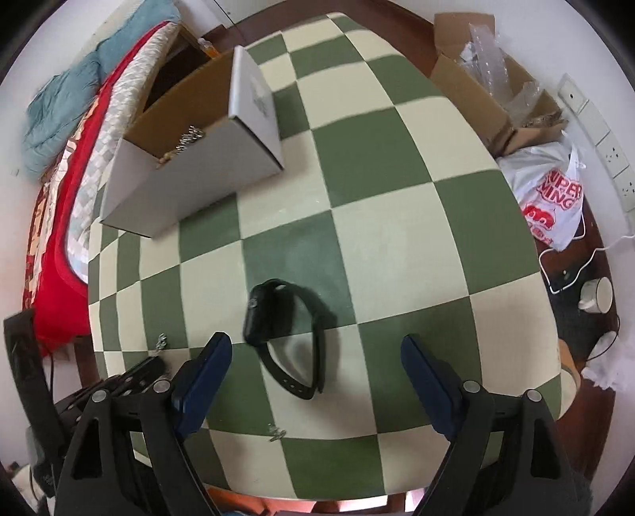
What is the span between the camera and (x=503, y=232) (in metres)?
0.127

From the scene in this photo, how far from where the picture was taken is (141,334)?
217 mm

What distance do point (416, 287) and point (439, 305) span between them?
1.9 centimetres

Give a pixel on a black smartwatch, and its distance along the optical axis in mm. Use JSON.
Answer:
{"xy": [285, 328], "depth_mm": 164}

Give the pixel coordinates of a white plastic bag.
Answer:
[552, 202]

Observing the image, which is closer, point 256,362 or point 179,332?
point 256,362

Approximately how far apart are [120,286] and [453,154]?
1.263 ft

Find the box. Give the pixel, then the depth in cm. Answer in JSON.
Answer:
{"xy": [190, 175], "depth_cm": 15.6}

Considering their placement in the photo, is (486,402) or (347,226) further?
(347,226)

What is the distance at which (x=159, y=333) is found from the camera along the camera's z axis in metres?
0.206

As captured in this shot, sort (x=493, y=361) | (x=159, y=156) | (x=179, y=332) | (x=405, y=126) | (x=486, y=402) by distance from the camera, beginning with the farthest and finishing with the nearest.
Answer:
(x=159, y=156) > (x=179, y=332) > (x=405, y=126) > (x=493, y=361) > (x=486, y=402)

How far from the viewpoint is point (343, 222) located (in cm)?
16.2

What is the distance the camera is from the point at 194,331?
0.624 ft

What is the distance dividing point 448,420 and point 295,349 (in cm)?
11.5

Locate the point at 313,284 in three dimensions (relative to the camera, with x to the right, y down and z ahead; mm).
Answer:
(-2, 10, 163)

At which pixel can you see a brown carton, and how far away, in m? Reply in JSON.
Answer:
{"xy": [485, 97], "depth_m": 0.355}

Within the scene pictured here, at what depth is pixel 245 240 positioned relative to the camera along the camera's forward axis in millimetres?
185

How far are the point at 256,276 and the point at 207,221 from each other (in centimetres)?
7.6

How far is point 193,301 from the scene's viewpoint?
19.5 centimetres

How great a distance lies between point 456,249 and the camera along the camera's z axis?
0.448 ft

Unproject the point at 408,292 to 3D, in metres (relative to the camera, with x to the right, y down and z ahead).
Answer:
(0.057, 0.014, 0.143)
